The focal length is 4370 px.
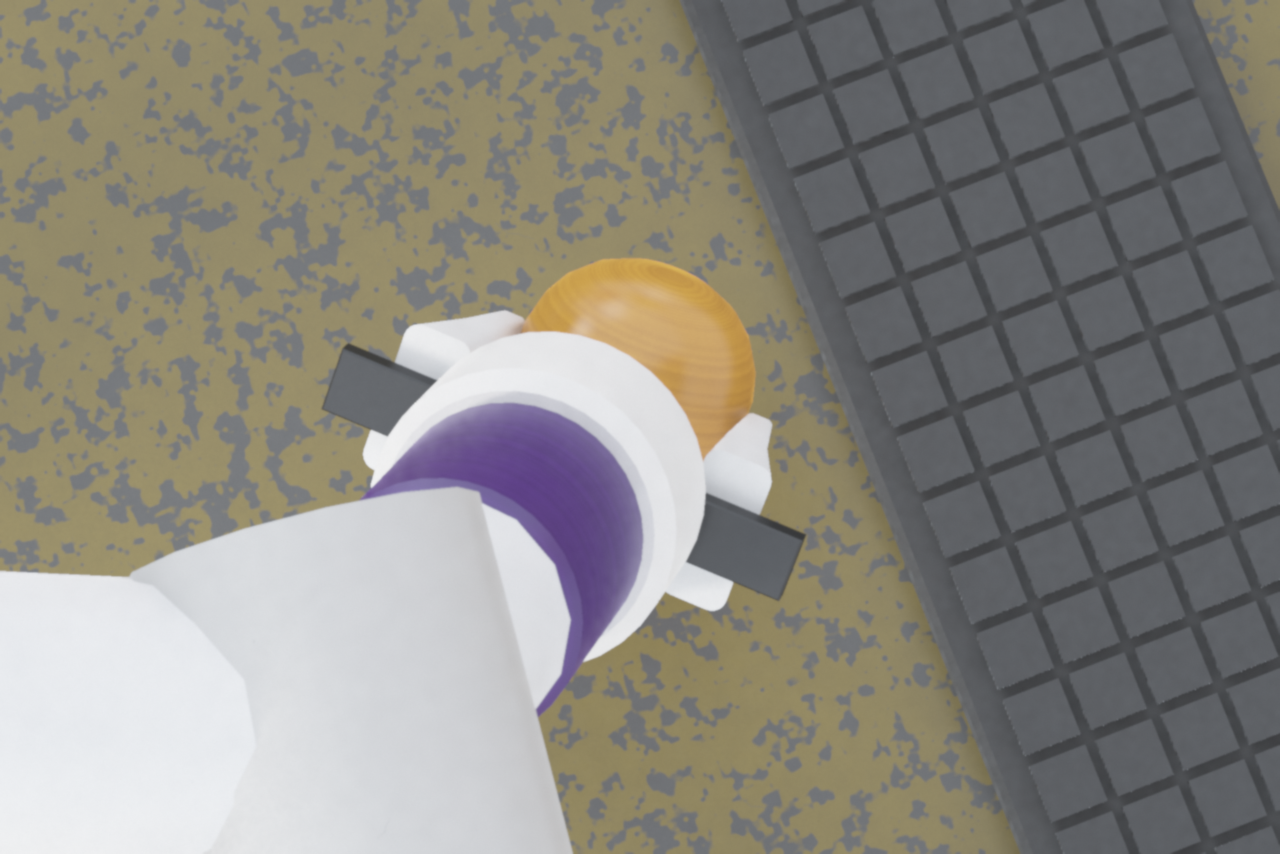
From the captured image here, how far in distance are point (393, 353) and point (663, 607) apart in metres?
0.102

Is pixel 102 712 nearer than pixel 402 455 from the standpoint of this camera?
Yes

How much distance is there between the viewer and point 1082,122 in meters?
1.188

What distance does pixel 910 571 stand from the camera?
3.866 ft

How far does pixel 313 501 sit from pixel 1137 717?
0.756 feet

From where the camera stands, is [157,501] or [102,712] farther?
[157,501]

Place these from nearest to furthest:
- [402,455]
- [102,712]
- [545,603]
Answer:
[102,712]
[545,603]
[402,455]

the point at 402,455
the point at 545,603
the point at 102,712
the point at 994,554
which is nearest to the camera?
the point at 102,712

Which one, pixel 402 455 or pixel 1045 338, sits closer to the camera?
pixel 402 455

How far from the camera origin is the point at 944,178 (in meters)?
1.186

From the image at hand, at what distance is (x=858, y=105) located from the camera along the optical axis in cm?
118.8

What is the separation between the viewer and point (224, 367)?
1.196 meters

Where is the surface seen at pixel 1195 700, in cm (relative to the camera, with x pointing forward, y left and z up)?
(116.9, -14.9, -7.3)

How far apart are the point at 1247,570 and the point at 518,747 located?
37.7 cm

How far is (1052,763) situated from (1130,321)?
0.121m

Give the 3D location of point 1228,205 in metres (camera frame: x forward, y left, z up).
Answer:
(1.184, -0.160, 0.060)

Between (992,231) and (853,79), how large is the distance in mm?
57

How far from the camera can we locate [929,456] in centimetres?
117.5

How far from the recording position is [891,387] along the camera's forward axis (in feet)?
3.864

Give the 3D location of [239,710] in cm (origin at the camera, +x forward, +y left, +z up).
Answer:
(83.4, 7.6, -5.4)

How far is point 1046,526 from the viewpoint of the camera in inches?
46.28

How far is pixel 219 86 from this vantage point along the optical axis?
1.207m

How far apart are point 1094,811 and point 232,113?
0.303 meters
